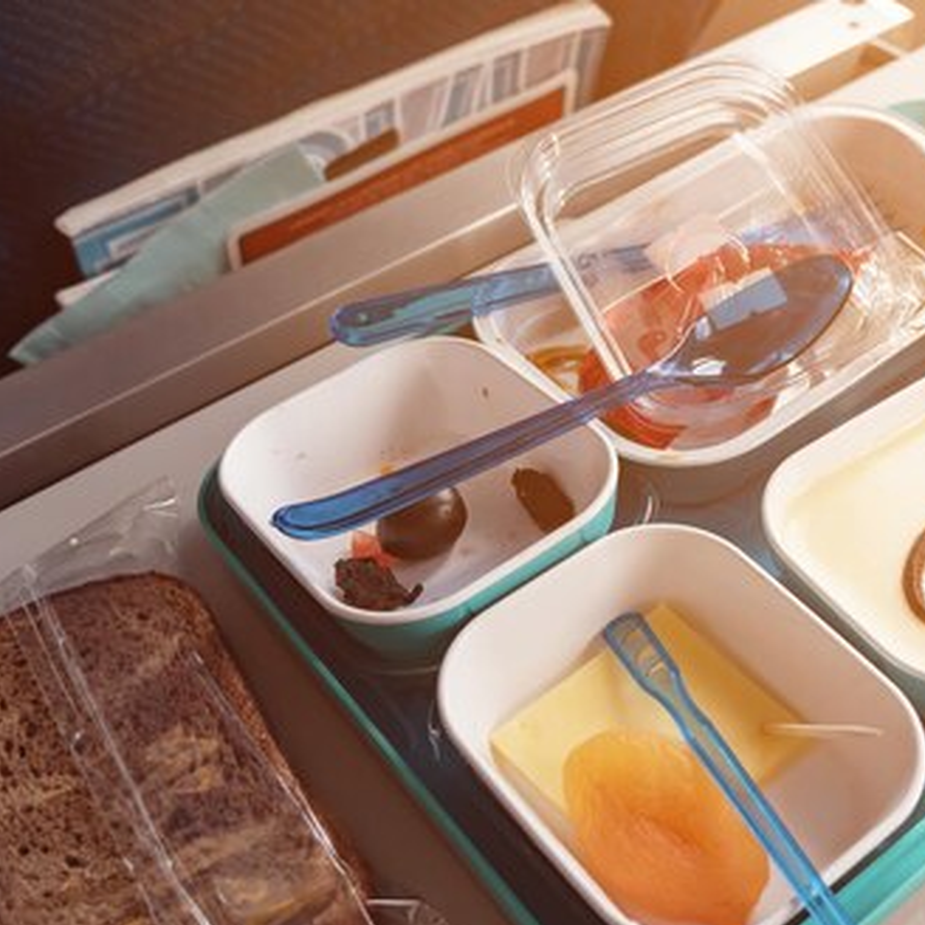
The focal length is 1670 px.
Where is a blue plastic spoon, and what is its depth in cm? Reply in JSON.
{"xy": [700, 356], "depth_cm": 42.7}
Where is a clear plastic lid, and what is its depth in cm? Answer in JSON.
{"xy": [709, 235], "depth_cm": 46.0}
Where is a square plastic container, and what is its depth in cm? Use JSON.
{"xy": [909, 201], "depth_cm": 48.5}
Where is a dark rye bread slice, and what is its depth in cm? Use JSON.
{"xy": [60, 847], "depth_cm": 35.7}
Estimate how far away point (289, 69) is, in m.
0.510
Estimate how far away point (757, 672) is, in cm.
38.7
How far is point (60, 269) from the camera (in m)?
0.518
